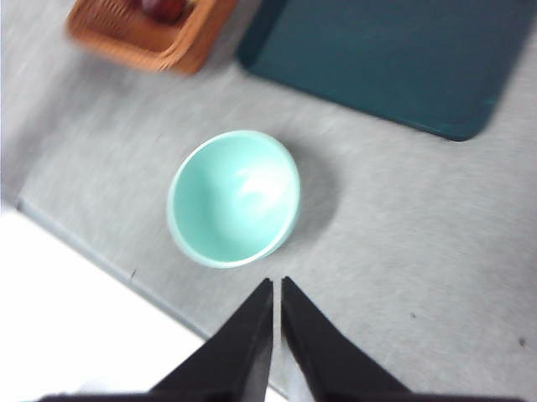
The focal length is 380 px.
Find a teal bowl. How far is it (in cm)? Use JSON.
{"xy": [233, 198], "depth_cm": 37.9}
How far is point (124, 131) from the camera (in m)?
0.46
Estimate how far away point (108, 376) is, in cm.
36.7
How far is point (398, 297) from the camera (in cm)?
30.5
